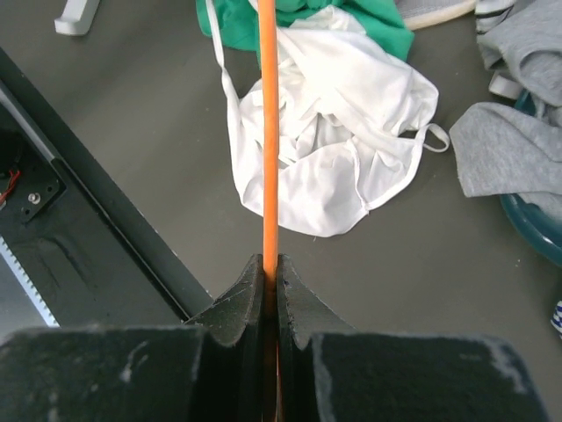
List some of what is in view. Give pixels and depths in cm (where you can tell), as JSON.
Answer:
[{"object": "hanger", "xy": [270, 133]}, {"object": "grey garment", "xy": [517, 140], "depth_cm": 24.9}, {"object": "counter", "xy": [132, 113], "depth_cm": 43.3}]

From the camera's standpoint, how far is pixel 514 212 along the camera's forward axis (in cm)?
25.3

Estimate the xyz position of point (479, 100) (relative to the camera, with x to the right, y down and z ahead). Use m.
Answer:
(0.204, -0.116, 0.350)

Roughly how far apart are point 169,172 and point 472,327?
357 mm

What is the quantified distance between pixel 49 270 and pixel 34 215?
0.073 metres

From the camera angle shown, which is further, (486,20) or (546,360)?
(486,20)

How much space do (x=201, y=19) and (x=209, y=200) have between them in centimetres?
22.8

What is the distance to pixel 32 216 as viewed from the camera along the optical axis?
0.422 metres

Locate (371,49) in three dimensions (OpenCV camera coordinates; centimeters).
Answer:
(8.7, -15.8, 32.8)

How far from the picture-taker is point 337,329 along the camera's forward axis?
72 mm

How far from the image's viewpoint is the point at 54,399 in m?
0.030

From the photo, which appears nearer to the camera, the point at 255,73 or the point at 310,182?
the point at 310,182

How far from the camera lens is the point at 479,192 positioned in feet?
0.842

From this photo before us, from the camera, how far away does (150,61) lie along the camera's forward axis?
17.35 inches

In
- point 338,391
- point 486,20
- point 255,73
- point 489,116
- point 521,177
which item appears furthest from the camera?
point 255,73

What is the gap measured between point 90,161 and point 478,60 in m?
0.469

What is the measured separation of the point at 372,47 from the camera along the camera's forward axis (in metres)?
0.329

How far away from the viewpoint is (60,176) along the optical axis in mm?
434
